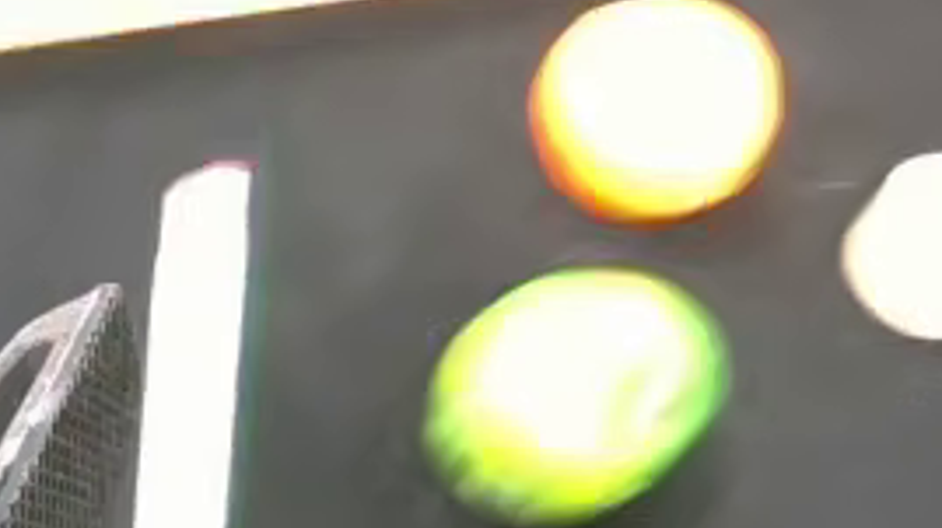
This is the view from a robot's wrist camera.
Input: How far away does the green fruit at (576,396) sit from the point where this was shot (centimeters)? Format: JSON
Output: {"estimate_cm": 29}
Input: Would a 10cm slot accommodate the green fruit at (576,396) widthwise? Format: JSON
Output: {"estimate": true}
